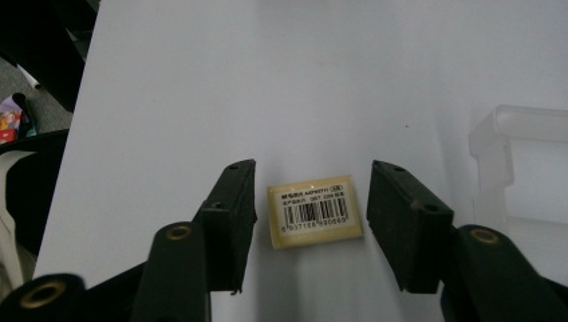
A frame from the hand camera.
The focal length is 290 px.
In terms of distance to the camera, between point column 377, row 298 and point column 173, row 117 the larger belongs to point column 173, row 117.
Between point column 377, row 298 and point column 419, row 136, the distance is 2.7 inches.
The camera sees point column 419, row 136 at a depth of 5.0 inches.
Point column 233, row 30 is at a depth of 6.2 inches.
